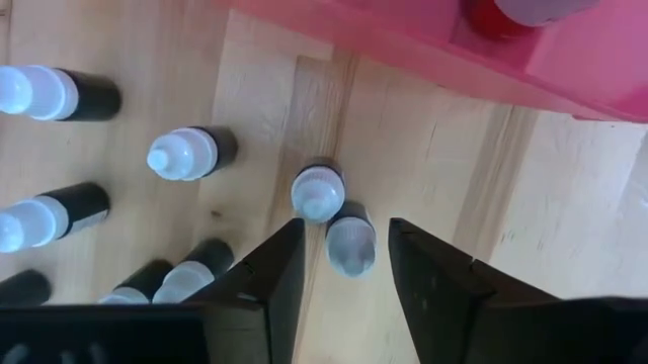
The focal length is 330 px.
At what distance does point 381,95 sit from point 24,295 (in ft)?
0.584

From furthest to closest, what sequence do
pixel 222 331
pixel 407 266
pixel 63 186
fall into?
pixel 63 186, pixel 407 266, pixel 222 331

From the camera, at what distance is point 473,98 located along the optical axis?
0.133m

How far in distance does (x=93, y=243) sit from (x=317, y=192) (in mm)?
119

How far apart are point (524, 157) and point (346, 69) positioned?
0.082 meters

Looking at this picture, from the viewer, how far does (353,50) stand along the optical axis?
131 mm

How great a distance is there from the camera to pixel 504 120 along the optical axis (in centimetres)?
13.3

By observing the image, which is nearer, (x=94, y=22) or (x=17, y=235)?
(x=17, y=235)

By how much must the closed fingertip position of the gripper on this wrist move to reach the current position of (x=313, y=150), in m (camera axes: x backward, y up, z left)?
(-0.030, 0.031, 0.014)

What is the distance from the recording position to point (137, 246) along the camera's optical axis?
15.0cm

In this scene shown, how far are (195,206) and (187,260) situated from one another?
2.5cm

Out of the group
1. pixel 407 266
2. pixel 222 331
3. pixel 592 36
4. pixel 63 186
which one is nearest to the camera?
pixel 222 331

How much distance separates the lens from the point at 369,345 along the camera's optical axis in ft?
0.502

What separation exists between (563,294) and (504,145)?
0.073 meters

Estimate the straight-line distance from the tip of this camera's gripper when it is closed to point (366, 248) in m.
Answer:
0.008

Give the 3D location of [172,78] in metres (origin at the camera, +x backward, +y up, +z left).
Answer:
(-0.136, 0.043, 0.062)

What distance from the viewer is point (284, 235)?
0.297ft

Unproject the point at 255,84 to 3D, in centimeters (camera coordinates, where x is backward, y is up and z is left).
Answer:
(-13.5, 4.0, 2.7)

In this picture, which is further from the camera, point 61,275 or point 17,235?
point 61,275

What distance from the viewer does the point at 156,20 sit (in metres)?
0.132

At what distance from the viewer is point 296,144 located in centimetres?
13.9

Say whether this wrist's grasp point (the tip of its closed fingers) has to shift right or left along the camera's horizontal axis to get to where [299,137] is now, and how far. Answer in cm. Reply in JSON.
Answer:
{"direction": "left", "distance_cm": 2.0}

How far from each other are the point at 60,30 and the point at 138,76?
0.119 feet

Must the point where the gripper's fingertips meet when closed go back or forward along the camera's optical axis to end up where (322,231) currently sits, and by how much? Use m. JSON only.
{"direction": "forward", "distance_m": 0.036}

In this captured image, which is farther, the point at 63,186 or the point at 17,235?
the point at 63,186

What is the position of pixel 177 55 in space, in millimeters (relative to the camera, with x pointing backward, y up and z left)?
(-135, 52, 59)

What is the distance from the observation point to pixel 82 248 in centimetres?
15.1
